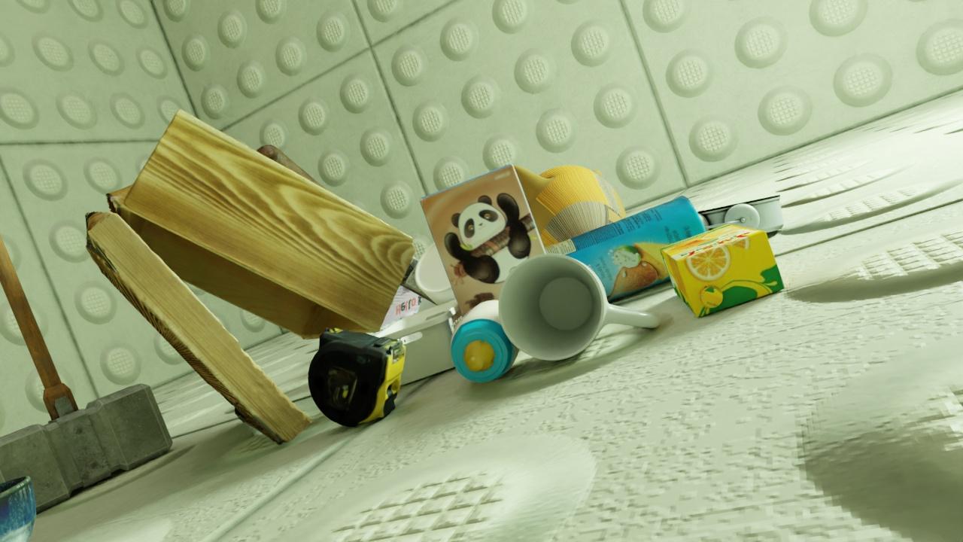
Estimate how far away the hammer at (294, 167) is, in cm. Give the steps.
Opposite edges: (262, 145), (431, 299)
Actual size across the line of sight ~ 25.8 cm
Size in pixels = sqrt((431 - 262)**2 + (299 - 145)**2) = 229 px
Focal length ~ 690 px
Depth = focal length * actual size / size in pixels = 690 * 25.8 / 229 = 77.7 cm
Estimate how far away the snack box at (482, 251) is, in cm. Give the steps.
Opposite edges: (456, 185), (498, 298)
Actual size across the line of sight ~ 10.6 cm
Size in pixels = sqrt((498 - 456)**2 + (298 - 185)**2) = 121 px
Depth = focal length * actual size / size in pixels = 690 * 10.6 / 121 = 60.4 cm
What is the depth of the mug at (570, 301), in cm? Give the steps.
Opposite edges: (499, 318), (659, 318)
Actual size across the line of sight ~ 11.5 cm
Size in pixels = 659 - 499 = 160 px
Depth = focal length * actual size / size in pixels = 690 * 11.5 / 160 = 49.6 cm
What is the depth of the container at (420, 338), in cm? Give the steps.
Opposite edges: (377, 334), (454, 307)
Actual size across the line of sight ~ 7.9 cm
Size in pixels = sqrt((454 - 377)**2 + (334 - 307)**2) = 82 px
Depth = focal length * actual size / size in pixels = 690 * 7.9 / 82 = 66.5 cm
